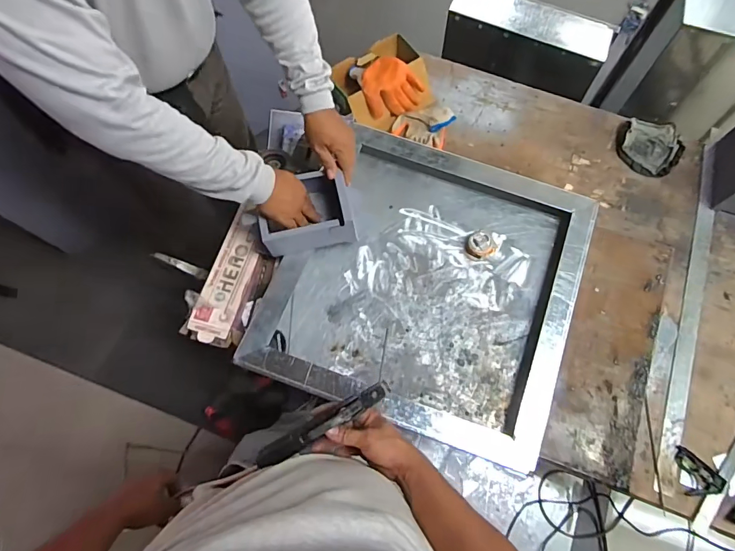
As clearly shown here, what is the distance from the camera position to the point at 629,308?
2.853ft

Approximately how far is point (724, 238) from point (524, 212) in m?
0.487

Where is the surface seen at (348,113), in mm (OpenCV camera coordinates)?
(-43, -410, 1077)

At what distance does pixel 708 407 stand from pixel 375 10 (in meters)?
2.475

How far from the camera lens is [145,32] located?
681 millimetres

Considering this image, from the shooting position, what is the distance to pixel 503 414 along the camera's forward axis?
835mm

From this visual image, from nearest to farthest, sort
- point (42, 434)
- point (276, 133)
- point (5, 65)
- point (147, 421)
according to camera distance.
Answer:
1. point (5, 65)
2. point (276, 133)
3. point (42, 434)
4. point (147, 421)

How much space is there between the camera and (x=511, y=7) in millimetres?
1313

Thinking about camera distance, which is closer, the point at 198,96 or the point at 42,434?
the point at 198,96

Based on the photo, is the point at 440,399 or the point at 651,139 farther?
the point at 651,139

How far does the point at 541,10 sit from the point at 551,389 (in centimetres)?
121.0

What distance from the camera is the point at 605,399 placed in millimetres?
830

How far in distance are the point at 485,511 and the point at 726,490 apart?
77.9 cm

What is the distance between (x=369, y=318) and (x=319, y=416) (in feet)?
1.151

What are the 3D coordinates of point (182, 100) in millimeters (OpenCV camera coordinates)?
(-353, -339, 854)

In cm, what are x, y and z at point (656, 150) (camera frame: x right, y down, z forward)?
(75.1, -32.3, 103.0)

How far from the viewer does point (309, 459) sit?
54.9 centimetres

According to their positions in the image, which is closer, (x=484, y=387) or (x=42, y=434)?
(x=484, y=387)

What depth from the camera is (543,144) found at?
1068 mm

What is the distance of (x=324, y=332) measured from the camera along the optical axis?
0.913 m

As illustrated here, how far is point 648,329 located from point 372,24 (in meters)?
2.281

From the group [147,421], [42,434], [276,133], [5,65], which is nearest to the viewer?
[5,65]

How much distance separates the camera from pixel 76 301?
2.158 meters
